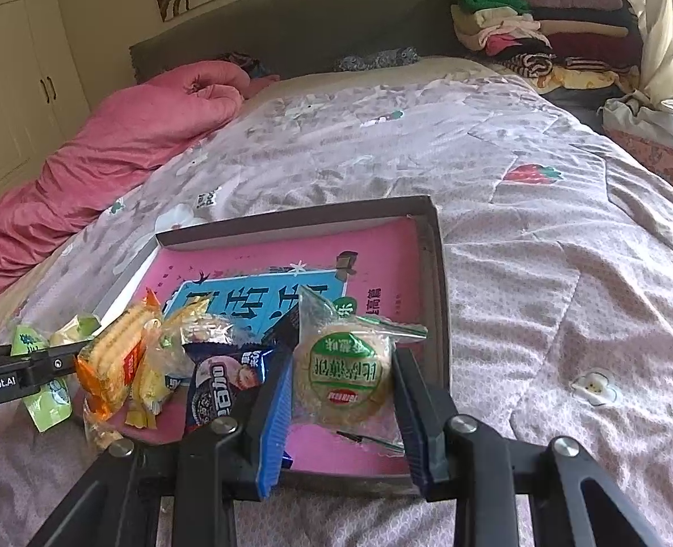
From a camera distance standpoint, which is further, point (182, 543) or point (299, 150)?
point (299, 150)

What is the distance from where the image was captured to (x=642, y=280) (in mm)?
180

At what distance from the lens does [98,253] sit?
17.29 inches

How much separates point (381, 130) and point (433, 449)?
1.964 ft

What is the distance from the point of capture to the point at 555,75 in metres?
1.081

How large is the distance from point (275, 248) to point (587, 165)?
394 millimetres

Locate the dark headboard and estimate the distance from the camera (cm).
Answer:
[304, 20], 157.6 cm

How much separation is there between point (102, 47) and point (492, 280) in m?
3.030

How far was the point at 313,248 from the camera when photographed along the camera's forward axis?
0.312 m

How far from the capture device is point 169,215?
0.447 meters

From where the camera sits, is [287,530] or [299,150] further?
[299,150]

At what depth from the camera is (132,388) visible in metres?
0.197

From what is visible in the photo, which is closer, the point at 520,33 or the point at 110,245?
the point at 110,245

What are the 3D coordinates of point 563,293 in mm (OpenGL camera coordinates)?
(157, -14, -205)

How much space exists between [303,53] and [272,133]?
1360mm

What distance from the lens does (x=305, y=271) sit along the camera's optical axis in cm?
28.9

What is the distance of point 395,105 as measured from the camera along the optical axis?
69.7cm

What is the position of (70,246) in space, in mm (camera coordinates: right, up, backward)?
(-487, 47, -499)

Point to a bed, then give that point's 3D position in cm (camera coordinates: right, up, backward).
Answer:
(547, 235), at (17.6, 3.2, -25.2)

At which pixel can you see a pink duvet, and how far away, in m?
(121,144), 0.648 m
